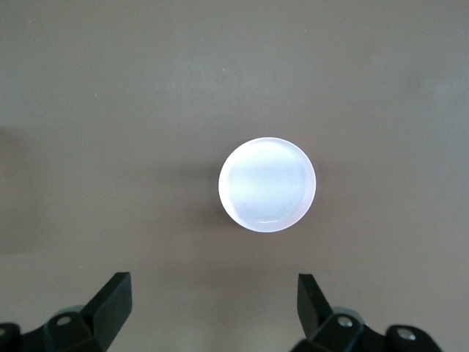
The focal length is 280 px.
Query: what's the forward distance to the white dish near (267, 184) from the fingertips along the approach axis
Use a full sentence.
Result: Along the tool axis, the white dish near (267, 184) sits beyond the tool tip by 394 millimeters.
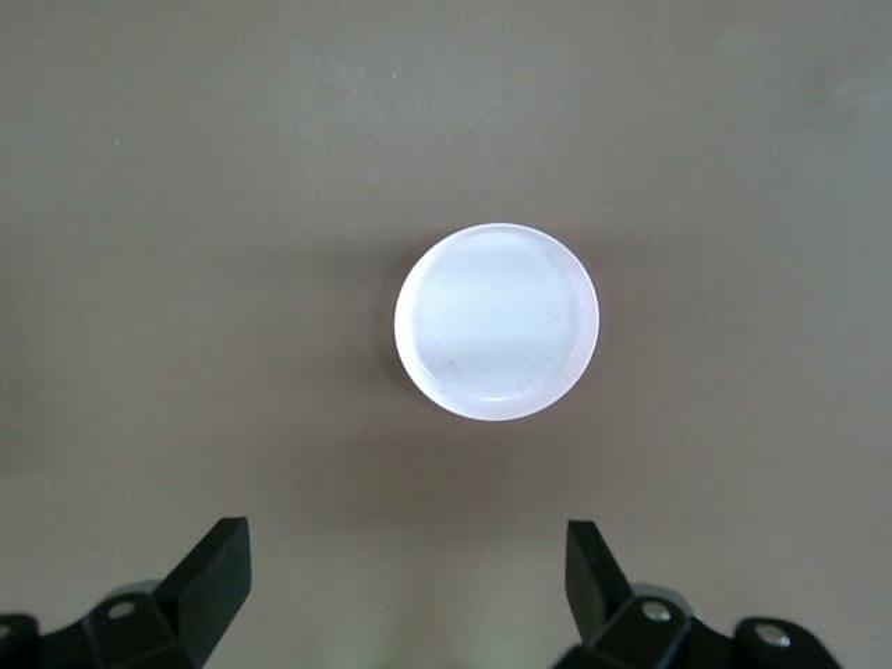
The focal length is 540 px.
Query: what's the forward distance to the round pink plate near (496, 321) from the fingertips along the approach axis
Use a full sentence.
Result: Along the tool axis, the round pink plate near (496, 321) sits beyond the tool tip by 346 millimeters.
